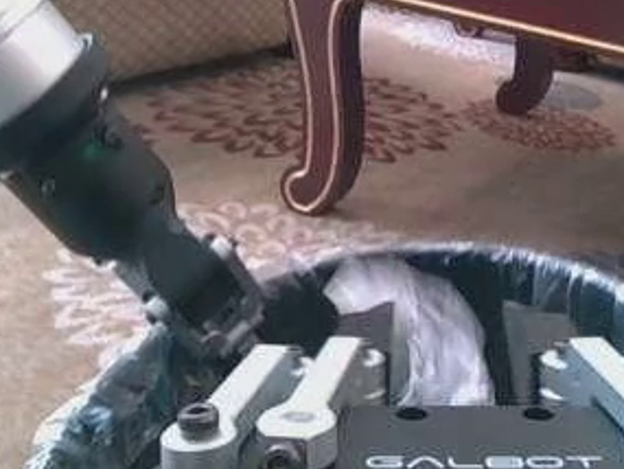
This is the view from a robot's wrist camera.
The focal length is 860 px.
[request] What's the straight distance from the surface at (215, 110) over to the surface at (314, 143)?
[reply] distance from the surface at (215, 110) to the surface at (314, 143) is roughly 44.4cm
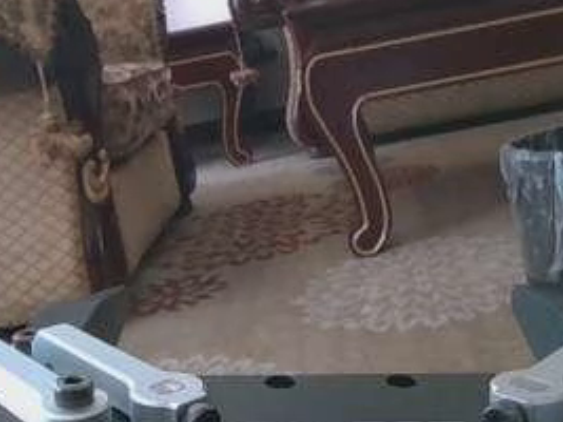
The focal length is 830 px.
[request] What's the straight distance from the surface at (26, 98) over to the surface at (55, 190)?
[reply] distance from the surface at (26, 98) to the surface at (55, 190) is roughly 17.1cm
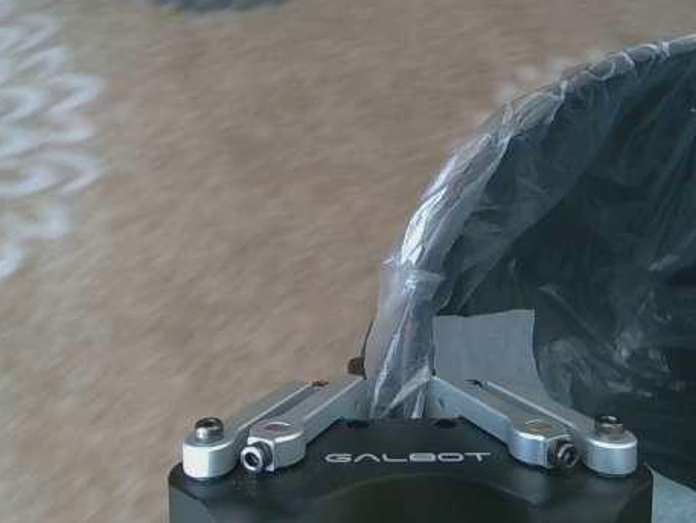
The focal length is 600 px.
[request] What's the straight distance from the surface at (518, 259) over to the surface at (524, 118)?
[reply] distance from the surface at (518, 259) to the surface at (524, 118) is roughly 6.4cm
